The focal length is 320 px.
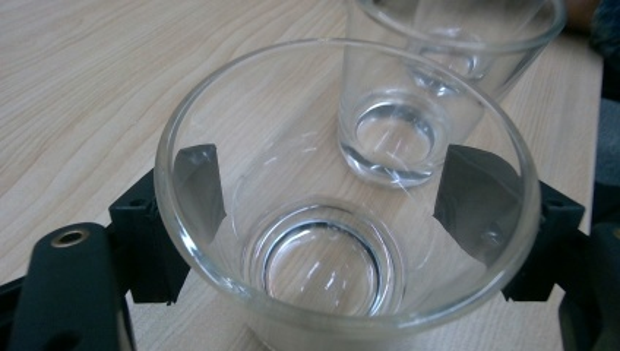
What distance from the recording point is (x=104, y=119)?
183 millimetres

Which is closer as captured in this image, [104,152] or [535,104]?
[104,152]

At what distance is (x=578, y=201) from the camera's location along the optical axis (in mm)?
167

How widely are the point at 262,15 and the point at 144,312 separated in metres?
0.23

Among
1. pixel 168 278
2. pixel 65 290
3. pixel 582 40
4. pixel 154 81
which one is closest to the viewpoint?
pixel 65 290

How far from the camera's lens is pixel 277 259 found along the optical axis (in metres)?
0.13

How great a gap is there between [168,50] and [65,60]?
68mm

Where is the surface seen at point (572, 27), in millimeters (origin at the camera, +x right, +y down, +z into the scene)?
(213, -121, 257)

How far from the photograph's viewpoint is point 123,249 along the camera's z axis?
0.247ft

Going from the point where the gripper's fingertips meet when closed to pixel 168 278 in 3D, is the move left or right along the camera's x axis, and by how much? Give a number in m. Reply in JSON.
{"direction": "left", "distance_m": 0.041}

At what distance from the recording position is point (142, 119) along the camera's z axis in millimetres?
184

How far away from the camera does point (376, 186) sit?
15.6 centimetres

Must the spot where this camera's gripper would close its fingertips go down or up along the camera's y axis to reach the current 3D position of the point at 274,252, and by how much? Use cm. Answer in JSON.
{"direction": "down", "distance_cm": 3.7}

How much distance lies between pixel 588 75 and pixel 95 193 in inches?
12.99

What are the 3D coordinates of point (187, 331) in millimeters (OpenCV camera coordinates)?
(-47, 60, 121)

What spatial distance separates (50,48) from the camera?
220 mm

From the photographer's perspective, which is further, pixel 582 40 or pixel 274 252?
pixel 582 40

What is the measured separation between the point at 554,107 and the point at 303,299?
20.9 cm

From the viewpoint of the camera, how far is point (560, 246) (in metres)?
0.07

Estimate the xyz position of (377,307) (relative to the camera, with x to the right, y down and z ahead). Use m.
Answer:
(0.025, 0.049, 0.118)

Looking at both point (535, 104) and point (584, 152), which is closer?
point (584, 152)

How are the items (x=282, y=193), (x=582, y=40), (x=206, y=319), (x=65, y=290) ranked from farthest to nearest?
(x=582, y=40) → (x=282, y=193) → (x=206, y=319) → (x=65, y=290)

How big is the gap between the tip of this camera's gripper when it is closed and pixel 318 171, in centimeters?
5.1

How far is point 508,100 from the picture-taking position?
8.33 inches

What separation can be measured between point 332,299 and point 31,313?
91 millimetres

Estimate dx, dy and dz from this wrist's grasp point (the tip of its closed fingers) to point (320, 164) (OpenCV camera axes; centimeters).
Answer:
(0.1, -0.1, 5.2)

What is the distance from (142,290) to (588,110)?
27.2cm
